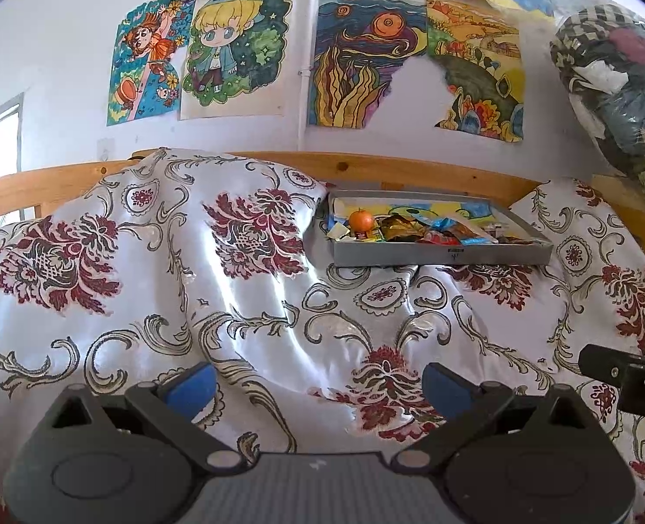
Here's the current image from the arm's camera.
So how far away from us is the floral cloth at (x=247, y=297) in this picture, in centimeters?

34.1

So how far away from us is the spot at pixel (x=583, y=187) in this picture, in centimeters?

47.8

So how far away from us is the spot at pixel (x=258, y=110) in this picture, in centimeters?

67.8

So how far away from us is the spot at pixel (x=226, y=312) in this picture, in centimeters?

28.8

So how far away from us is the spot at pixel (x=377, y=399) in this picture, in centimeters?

25.7

